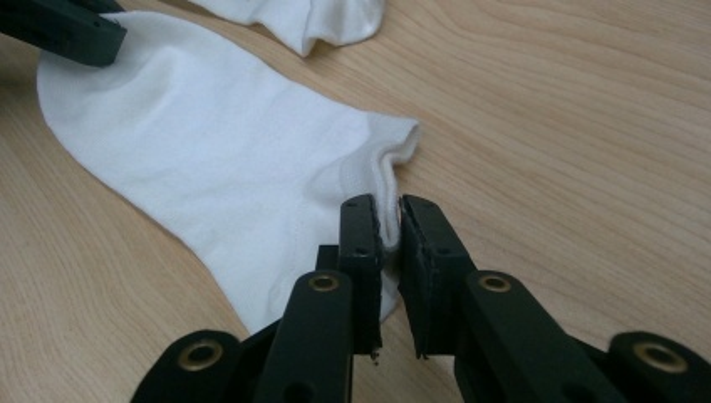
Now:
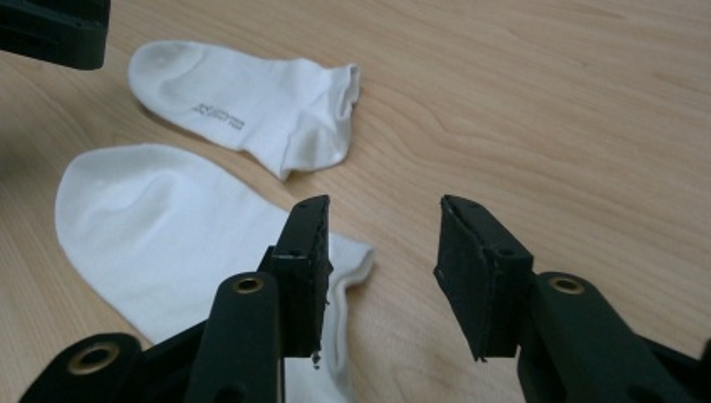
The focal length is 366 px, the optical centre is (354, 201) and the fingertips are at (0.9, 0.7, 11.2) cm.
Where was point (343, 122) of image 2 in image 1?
out of view
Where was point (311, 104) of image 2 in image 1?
out of view
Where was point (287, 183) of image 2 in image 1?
[309, 60]
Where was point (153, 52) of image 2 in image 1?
out of view
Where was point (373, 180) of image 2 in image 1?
[411, 56]
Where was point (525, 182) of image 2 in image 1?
[594, 57]
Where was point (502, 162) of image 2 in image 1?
[565, 35]
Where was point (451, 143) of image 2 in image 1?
[504, 14]
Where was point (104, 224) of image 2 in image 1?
[98, 103]
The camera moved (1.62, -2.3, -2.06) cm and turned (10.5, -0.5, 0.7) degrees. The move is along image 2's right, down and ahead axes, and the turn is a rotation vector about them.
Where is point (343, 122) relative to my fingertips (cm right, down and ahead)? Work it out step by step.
Same point in image 1: out of view, so can't triangulate
Estimated depth ≈ 20.7 cm
Right of the camera = (x - centre x) × depth / focal length = (343 - 354) × 20.7 / 366 = -0.6 cm
Down from the camera = (y - centre y) × depth / focal length = (122 - 201) × 20.7 / 366 = -4.5 cm
From the fingertips = (right, down, depth) - fingertips = (-0.6, -4.5, 20.7) - (0.9, 0.7, 11.2) = (-1.5, -5.2, 9.5) cm
Between the fingers? no
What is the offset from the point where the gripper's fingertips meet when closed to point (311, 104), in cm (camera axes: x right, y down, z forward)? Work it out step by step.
Same point in image 1: out of view, so can't triangulate
Estimated depth ≈ 22.0 cm
Right of the camera = (x - centre x) × depth / focal length = (311 - 354) × 22.0 / 366 = -2.6 cm
Down from the camera = (y - centre y) × depth / focal length = (104 - 201) × 22.0 / 366 = -5.8 cm
From the fingertips = (right, down, depth) - fingertips = (-2.6, -5.8, 22.0) - (0.9, 0.7, 11.2) = (-3.5, -6.5, 10.8) cm
Between the fingers? no
